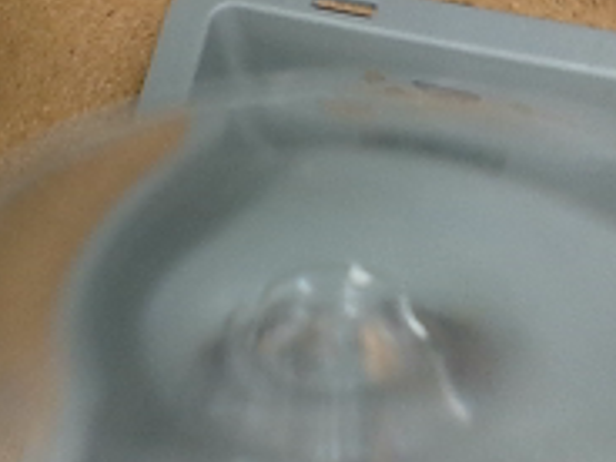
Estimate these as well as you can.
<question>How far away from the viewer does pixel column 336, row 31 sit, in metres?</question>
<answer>Close to 0.334 metres.</answer>
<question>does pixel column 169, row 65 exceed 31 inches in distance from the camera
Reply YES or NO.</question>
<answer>NO</answer>
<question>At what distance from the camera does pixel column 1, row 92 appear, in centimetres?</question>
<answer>That's 50.6 centimetres.</answer>
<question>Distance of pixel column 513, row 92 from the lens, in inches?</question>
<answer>It's 13.5 inches away.</answer>
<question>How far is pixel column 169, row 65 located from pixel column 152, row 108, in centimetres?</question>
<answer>I'd say 1.6 centimetres.</answer>
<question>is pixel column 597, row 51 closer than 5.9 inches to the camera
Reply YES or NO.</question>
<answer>NO</answer>
